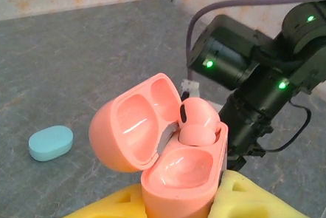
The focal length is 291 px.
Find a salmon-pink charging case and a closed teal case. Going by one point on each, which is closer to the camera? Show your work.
Salmon-pink charging case: pixel (175, 192), depth ≈ 7.3 cm
Closed teal case: pixel (50, 143), depth ≈ 39.5 cm
Compare the depths: 7.3 < 39.5
Answer: salmon-pink charging case
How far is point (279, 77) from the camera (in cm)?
30.9
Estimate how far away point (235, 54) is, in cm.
30.8
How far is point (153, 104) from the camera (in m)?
0.102
